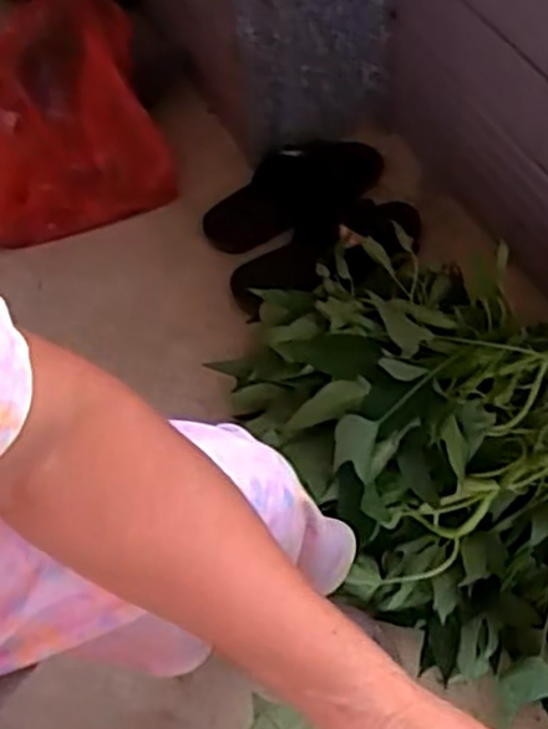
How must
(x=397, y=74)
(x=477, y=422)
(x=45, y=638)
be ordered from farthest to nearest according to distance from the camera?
(x=397, y=74) > (x=477, y=422) > (x=45, y=638)

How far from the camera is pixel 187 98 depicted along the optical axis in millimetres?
1351

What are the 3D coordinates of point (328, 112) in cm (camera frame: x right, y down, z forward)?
(7.8, -35.4, 120.4)

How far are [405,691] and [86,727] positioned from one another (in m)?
0.541

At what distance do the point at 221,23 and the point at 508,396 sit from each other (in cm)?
61.7

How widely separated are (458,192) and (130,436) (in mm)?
903

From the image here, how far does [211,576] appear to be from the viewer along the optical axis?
1.220 ft

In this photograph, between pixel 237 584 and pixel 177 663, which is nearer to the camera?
pixel 237 584

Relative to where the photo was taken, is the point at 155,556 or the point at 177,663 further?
the point at 177,663

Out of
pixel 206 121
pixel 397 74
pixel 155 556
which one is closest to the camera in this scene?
pixel 155 556

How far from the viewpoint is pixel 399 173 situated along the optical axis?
1243 millimetres

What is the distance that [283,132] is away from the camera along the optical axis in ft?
3.916

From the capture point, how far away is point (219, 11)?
3.512 feet

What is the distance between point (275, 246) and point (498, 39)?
0.359 m

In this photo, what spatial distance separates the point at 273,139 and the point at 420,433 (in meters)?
0.582

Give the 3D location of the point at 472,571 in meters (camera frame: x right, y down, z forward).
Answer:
(0.189, 0.197, 0.764)

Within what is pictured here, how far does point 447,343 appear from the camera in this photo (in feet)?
2.662

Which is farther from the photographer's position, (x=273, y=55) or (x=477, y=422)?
(x=273, y=55)

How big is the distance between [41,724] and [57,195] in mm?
682

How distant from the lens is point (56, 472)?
0.374 metres

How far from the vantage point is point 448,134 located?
1.155 metres

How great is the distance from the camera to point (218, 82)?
1222 mm

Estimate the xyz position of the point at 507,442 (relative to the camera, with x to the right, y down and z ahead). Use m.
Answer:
(0.232, 0.077, 0.807)
